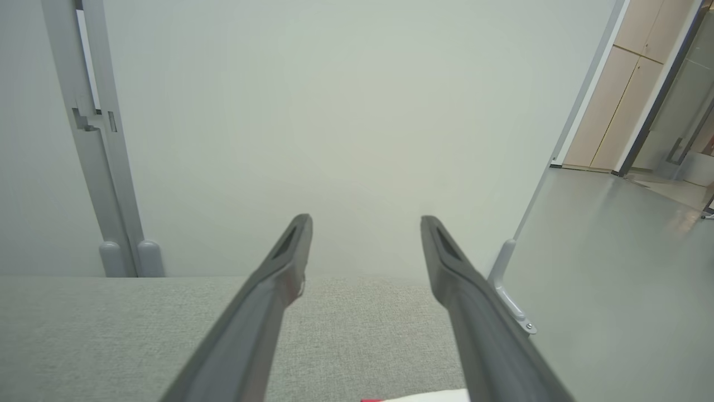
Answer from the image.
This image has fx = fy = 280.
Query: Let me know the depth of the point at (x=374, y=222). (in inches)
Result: 27 in
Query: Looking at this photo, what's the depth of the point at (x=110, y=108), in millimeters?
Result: 455 mm
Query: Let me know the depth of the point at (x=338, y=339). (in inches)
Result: 11 in
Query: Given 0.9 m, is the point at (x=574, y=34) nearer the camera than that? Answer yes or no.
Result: Yes
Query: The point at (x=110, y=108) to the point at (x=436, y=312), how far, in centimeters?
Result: 61 cm
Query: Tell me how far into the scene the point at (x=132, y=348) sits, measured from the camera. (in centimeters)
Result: 24 cm
